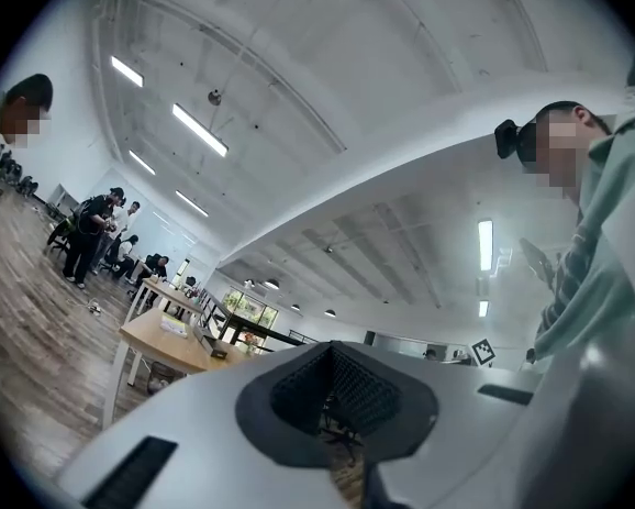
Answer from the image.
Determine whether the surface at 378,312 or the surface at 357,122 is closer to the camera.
surface at 357,122
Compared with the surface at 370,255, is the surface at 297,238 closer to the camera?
no
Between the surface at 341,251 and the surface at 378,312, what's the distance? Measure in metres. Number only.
3.73
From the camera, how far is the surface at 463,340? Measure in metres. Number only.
4.01
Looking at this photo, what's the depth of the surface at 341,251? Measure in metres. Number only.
5.11
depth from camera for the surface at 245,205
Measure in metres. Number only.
4.86
